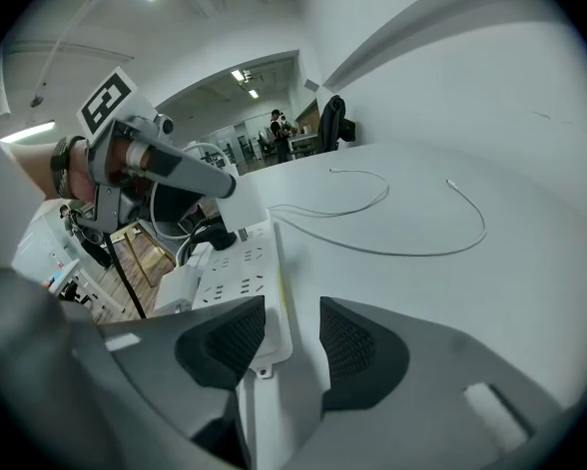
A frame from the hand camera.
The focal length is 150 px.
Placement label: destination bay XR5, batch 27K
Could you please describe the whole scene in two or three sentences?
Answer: A gripper with dark textured fingertips is held over a white table, where a white power strip and a thin pale cable lie. On the left, a person's hand holds another grey gripper device with a black-and-white marker on it. Behind the table is an indoor workspace with people and ceiling lights.
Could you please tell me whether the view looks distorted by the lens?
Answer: Yes, it has a wide fisheye look, with curved lines and dark corners.
Is the point at (367, 121) located more distant from the camera compared to the white adapter block at (178, 290)? Reply YES or NO.
Answer: YES.
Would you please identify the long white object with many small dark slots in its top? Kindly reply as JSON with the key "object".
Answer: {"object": "power strip"}
What's the straight distance from the point at (241, 209) over to the strip at (248, 276) (centimetres)? Digits only.
Answer: 7.0
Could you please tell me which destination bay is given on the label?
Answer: The destination bay is XR5.
Range to the point at (272, 259) (centimetres)? Digits only.
Answer: 15.8
Are the camera and the point at (241, 209) separated by more than 9 cm? Reply YES or NO.
Answer: YES.
